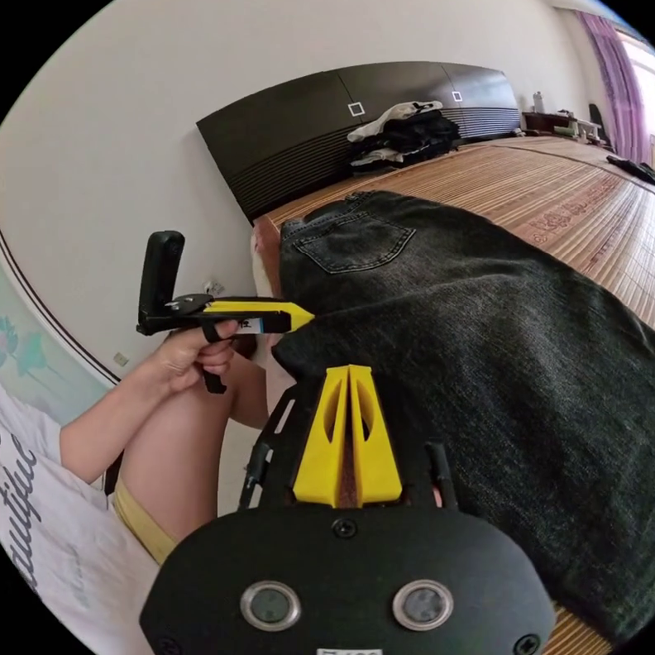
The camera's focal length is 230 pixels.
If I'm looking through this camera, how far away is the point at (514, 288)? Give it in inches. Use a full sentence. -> In camera coordinates, the point at (514, 288) has a depth of 7.9 inches.
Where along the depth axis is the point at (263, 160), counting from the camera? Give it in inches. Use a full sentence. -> The camera is separated from the point at (263, 160) by 42.1 inches.
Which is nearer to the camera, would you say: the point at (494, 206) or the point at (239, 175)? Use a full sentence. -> Between the point at (494, 206) and the point at (239, 175), the one closer to the camera is the point at (494, 206).
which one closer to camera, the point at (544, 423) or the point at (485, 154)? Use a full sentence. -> Between the point at (485, 154) and the point at (544, 423), the nearer to the camera turns out to be the point at (544, 423).
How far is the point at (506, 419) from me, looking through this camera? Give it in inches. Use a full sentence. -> The distance between the lens and the point at (506, 419) is 5.2 inches.
